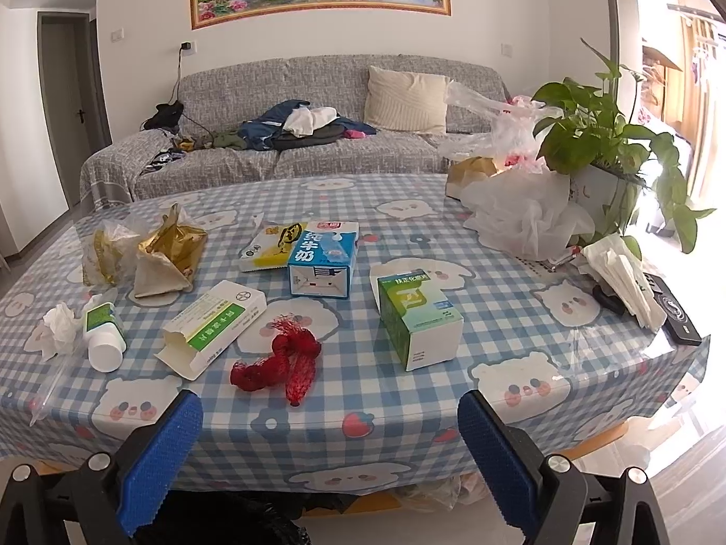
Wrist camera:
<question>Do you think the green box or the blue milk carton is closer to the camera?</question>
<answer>the green box</answer>
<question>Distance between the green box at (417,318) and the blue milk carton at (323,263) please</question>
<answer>~5 in</answer>
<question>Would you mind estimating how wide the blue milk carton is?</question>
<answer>~3 in</answer>
